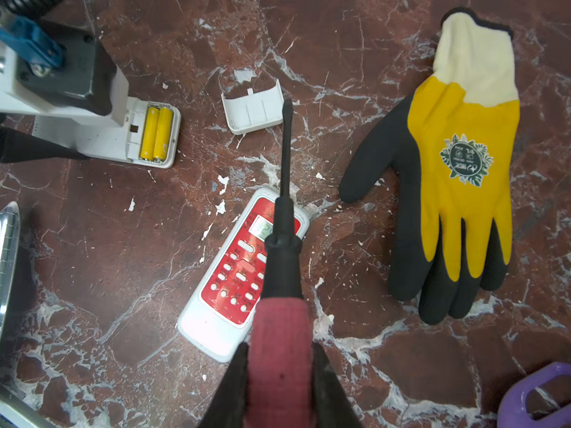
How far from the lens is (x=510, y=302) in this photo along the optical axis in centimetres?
21.5

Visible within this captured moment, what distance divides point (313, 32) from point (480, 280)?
252 millimetres

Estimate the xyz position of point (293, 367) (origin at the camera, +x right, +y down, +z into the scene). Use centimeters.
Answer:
(0.2, 4.3, 7.2)

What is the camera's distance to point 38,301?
0.207m

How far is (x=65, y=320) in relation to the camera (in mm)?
205

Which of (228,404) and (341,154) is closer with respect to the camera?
(228,404)

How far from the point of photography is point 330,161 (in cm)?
22.7

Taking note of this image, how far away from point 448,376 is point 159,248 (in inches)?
10.59

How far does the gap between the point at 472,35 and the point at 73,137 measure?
355 mm

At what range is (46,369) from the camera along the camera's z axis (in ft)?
0.656

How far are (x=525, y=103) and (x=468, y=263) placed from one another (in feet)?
0.546

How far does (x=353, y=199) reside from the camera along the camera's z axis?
0.675ft

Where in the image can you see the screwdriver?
(282, 259)

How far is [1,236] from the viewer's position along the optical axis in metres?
0.198

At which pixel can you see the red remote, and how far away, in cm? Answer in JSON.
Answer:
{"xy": [235, 282], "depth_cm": 19.5}

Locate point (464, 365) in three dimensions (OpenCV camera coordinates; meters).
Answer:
(0.150, 0.119, 0.208)

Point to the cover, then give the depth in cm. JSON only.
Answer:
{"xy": [254, 111], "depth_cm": 23.0}

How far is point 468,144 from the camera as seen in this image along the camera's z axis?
204mm

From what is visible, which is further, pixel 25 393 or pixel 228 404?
pixel 25 393
